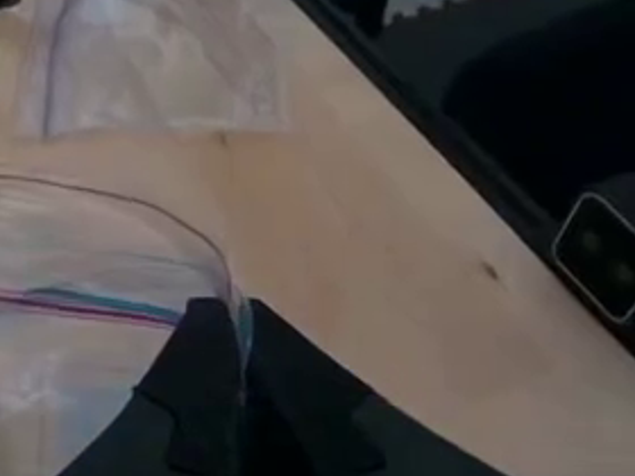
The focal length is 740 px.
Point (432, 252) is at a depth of 36.1 centimeters.
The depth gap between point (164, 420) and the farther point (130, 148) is 32.7 centimeters.
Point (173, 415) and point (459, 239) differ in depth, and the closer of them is point (173, 415).
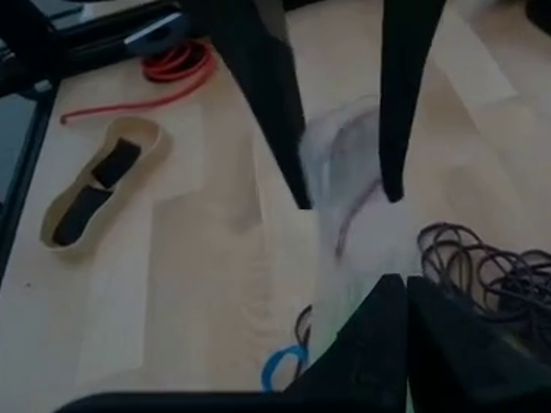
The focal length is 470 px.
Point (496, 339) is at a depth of 6.7 centimeters.
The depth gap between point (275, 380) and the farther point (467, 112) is 8.4 centimeters.
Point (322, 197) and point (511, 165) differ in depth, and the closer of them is point (322, 197).
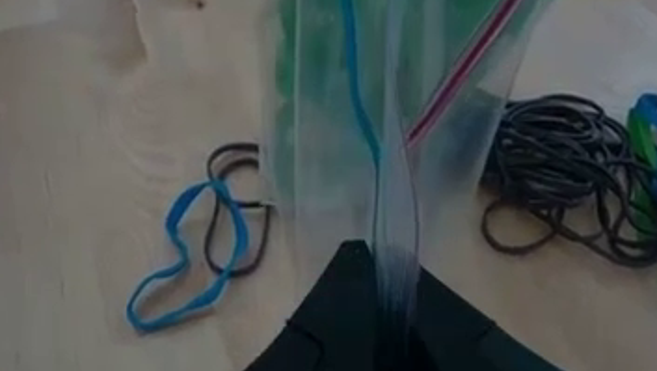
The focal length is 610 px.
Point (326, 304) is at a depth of 8.0 centimeters.
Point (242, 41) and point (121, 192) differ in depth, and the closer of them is point (121, 192).
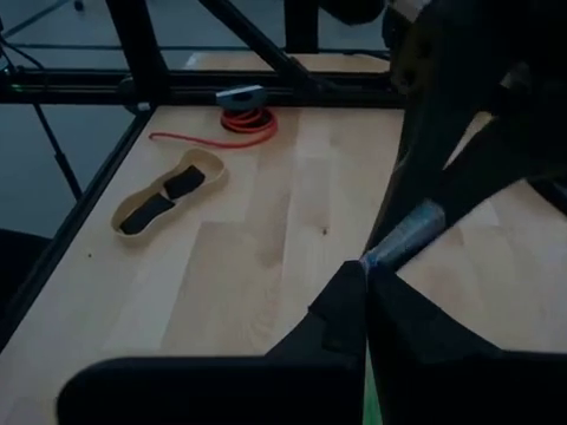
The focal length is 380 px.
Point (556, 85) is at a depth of 11.1 centimeters.
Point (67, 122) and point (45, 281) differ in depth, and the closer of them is point (45, 281).
